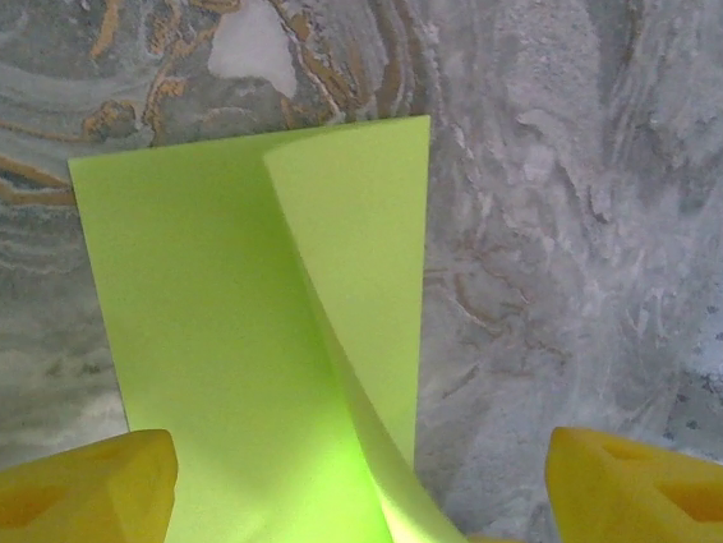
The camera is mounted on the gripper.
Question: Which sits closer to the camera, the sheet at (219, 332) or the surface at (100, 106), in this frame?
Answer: The surface at (100, 106)

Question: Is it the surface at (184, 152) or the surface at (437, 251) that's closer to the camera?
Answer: The surface at (184, 152)

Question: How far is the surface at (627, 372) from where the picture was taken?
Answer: 0.384 metres

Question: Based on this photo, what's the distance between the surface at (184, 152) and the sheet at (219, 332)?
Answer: 0.041 metres

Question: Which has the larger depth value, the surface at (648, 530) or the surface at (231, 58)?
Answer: The surface at (231, 58)

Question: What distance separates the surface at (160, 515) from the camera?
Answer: 0.087 metres

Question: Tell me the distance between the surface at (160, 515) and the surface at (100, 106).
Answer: 0.072 metres

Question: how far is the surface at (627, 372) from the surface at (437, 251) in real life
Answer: 0.292 metres

